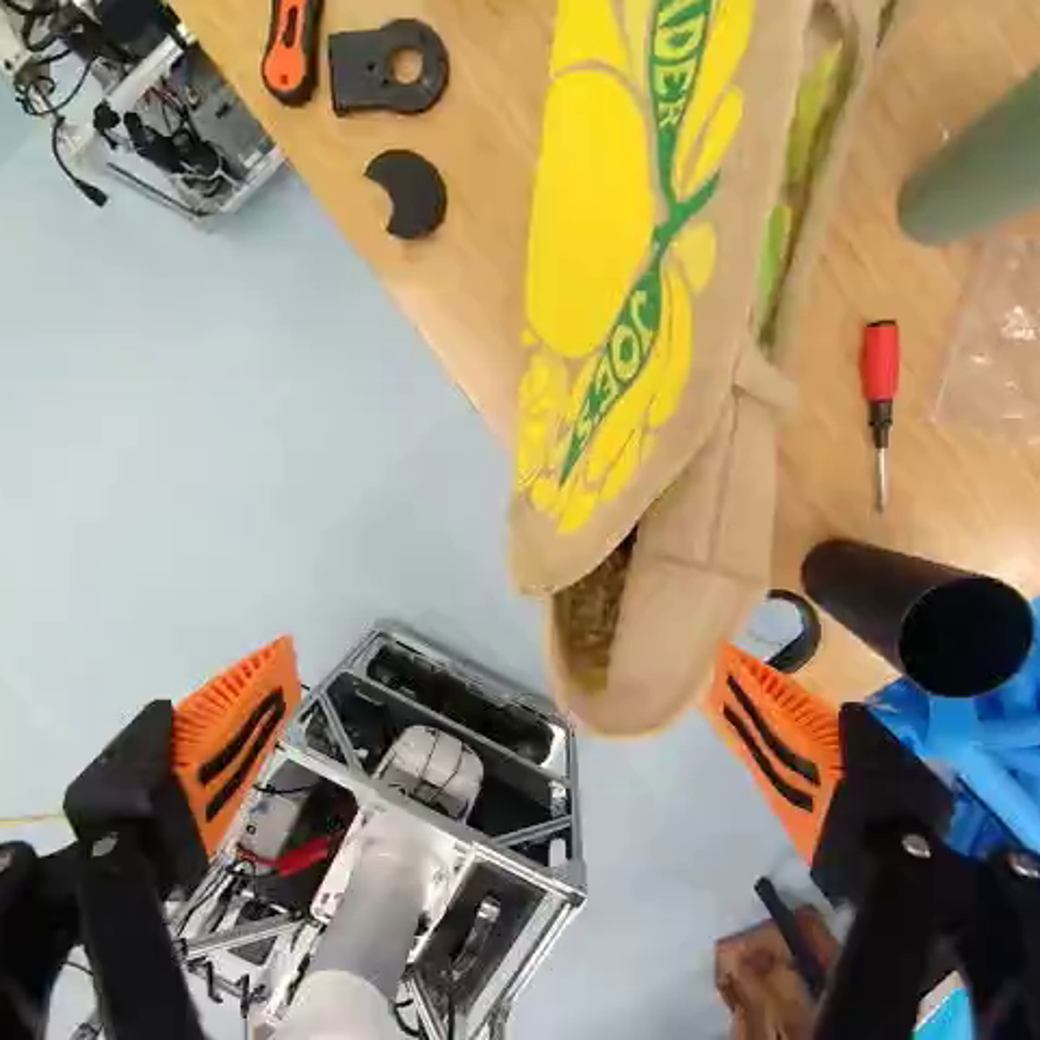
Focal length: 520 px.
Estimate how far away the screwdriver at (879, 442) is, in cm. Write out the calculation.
Actual size: about 17.2 cm
Endpoints: (879, 321), (879, 510)
Size in pixels = 510 - 321 = 189 px
Distance from the camera = focal length * actual size / size in pixels = 520 * 17.2 / 189 = 47.3 cm
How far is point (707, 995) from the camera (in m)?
1.486
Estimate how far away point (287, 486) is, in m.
1.306
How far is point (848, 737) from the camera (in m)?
0.111
